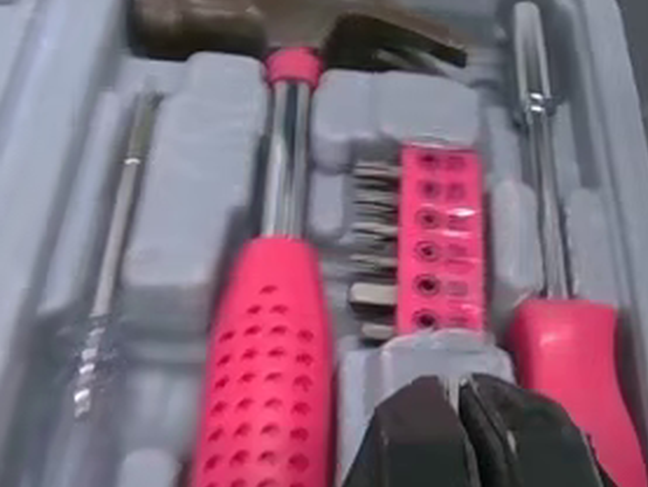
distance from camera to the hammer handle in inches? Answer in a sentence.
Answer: The distance between the lens and the hammer handle is 5.6 inches.
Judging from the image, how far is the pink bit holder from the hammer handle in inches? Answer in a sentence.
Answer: The distance of the pink bit holder from the hammer handle is about 2.3 inches.
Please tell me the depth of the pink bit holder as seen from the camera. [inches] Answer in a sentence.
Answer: In camera coordinates, the pink bit holder has a depth of 6.8 inches.
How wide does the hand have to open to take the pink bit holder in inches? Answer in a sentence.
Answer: The width of the pink bit holder is 0.6 inches.
